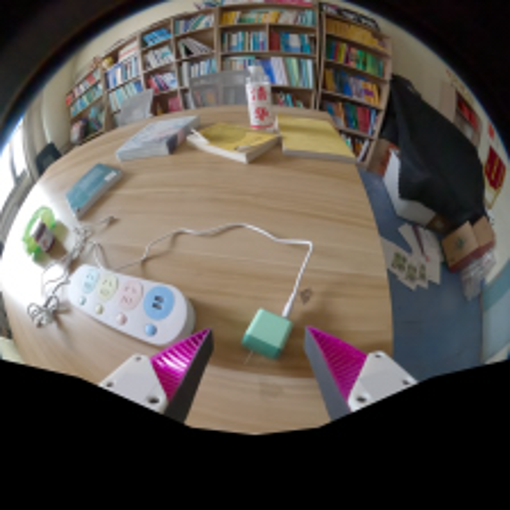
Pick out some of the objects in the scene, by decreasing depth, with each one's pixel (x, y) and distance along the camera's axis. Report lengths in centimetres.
- wooden bookshelf: [308, 96]; 125.4 cm
- yellow book: [303, 137]; 44.0 cm
- gray book: [160, 137]; 42.6 cm
- yellow book: [224, 140]; 42.1 cm
- plastic bottle: [258, 87]; 35.2 cm
- white power strip: [153, 313]; 19.3 cm
- teal box: [267, 333]; 18.5 cm

